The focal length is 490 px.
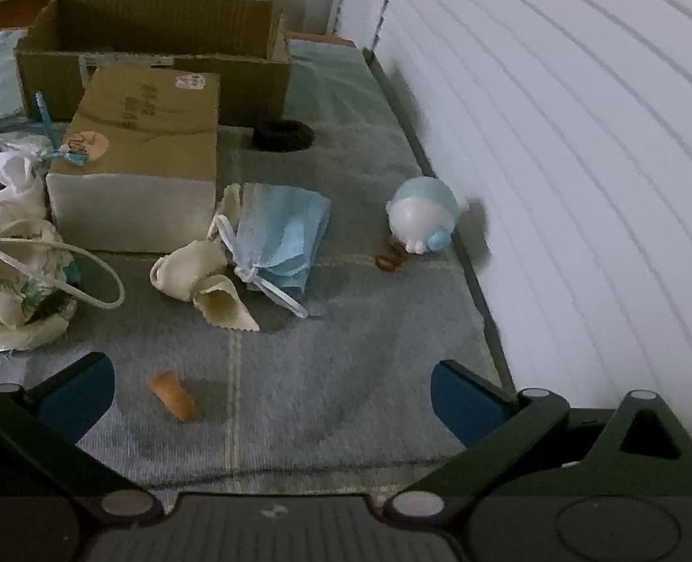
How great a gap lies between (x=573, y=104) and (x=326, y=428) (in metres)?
0.215

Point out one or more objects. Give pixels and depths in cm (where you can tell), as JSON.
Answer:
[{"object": "open cardboard box", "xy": [158, 51]}, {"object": "grey checked cloth", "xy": [325, 388], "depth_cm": 25.0}, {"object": "small cream pouch", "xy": [192, 272], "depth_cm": 24.8}, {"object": "blue-and-white toy", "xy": [423, 216], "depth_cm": 30.9}]

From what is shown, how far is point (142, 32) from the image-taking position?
41.3cm

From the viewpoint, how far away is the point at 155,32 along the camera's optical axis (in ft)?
1.369

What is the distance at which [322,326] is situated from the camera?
0.274m

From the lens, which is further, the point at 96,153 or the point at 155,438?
the point at 96,153

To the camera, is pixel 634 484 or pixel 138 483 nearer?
pixel 634 484

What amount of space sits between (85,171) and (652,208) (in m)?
0.280

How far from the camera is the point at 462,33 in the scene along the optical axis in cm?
36.0

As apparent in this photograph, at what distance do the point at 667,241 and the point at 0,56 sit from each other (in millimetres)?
596

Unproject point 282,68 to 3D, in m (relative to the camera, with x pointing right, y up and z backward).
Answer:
(-0.045, 0.162, -0.350)

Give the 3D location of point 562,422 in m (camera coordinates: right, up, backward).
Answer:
(0.040, -0.026, -0.082)

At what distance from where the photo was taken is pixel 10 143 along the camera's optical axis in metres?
0.271

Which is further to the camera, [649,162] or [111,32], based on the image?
[111,32]

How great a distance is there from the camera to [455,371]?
0.424 ft

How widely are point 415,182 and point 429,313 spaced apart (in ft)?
0.284

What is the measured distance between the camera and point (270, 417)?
0.762 feet

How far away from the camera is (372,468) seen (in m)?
0.225
